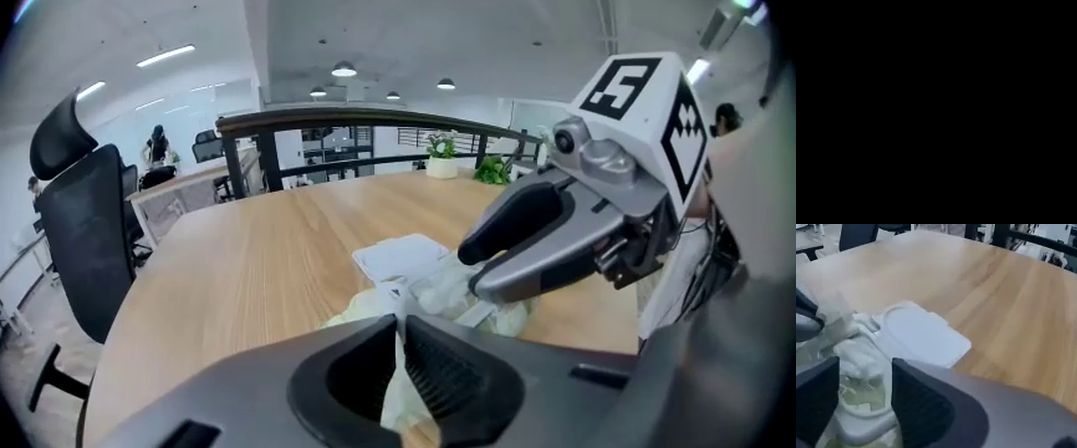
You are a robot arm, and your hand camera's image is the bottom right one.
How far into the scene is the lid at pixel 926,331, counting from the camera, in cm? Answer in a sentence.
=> The lid at pixel 926,331 is at a depth of 17.6 cm.
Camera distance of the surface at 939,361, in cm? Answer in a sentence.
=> The distance from the camera to the surface at 939,361 is 15.3 cm.
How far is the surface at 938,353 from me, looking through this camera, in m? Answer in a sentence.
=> The distance from the camera to the surface at 938,353 is 0.159 m.
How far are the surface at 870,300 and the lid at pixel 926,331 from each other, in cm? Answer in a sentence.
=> Measured in 3D, the distance from the surface at 870,300 to the lid at pixel 926,331 is 15.3 cm.
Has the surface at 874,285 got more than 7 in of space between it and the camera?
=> Yes.
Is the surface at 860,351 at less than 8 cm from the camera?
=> No.
